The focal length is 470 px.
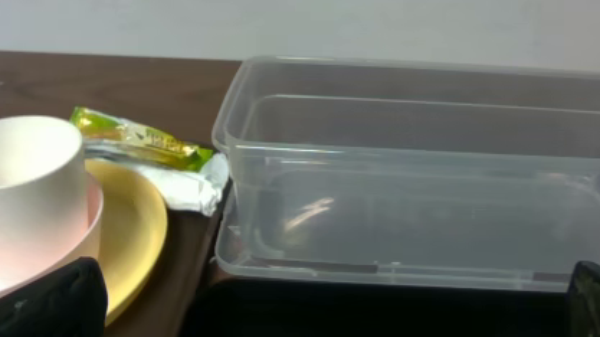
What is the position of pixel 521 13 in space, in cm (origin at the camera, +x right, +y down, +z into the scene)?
(27.5, -19.1, 54.8)

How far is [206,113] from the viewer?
0.496 meters

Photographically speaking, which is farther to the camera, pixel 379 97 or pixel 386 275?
pixel 379 97

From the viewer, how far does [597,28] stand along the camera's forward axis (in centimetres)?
55.1

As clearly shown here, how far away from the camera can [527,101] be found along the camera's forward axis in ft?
1.168

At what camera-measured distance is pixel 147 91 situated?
21.02 inches

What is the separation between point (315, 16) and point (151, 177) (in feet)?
1.025

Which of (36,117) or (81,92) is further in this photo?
(81,92)

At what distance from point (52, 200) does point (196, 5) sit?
0.380 meters

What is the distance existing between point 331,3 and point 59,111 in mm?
327

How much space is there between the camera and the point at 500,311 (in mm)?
273

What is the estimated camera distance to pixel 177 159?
386mm

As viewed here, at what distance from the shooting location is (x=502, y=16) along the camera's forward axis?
55.2cm

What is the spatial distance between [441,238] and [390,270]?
0.038m

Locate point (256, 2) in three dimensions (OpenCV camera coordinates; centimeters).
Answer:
(-5.3, -20.5, 56.4)

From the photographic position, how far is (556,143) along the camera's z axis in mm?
373

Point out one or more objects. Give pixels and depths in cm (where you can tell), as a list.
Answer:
- clear bin (478, 183)
- black bin (377, 334): 28.2 cm
- white cup (12, 198): 24.7 cm
